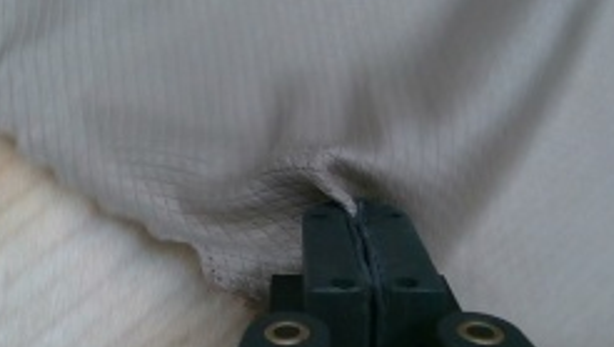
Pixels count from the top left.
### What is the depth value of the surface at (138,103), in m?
0.122

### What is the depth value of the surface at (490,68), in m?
0.137

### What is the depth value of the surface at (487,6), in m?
0.145

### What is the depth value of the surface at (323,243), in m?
0.090

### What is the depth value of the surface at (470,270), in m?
0.098

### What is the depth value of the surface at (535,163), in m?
0.110

